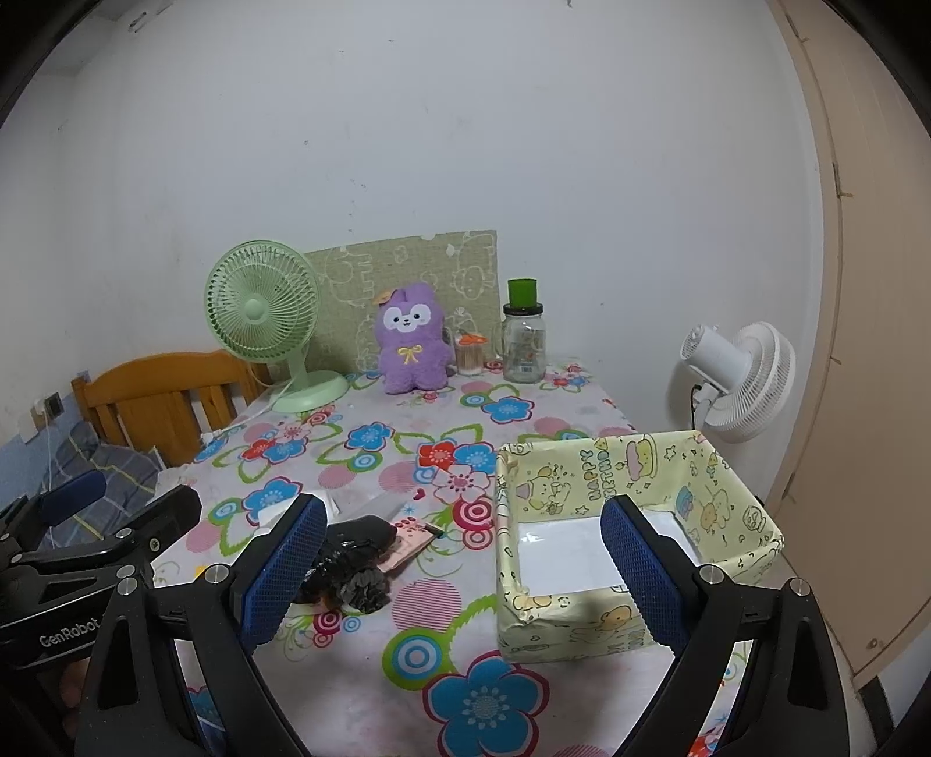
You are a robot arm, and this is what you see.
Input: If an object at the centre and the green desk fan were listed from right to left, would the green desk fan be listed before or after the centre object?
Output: After.
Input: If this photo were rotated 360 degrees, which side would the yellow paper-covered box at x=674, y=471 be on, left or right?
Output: Right.
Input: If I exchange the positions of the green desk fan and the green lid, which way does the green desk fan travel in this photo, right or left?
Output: Right.
